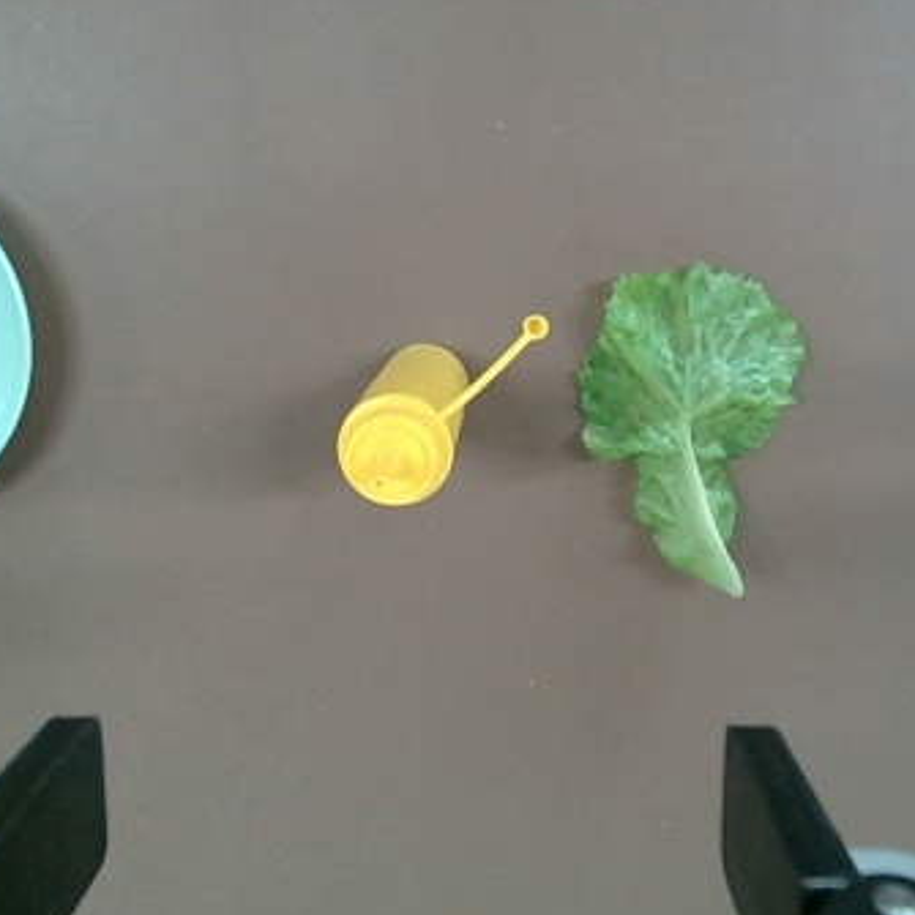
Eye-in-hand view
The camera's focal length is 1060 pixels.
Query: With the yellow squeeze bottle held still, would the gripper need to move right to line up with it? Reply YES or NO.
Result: NO
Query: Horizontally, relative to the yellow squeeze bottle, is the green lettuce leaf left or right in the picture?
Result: right
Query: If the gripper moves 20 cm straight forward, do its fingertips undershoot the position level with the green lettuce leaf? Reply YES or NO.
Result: YES
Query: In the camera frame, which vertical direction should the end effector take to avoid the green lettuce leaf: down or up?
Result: down
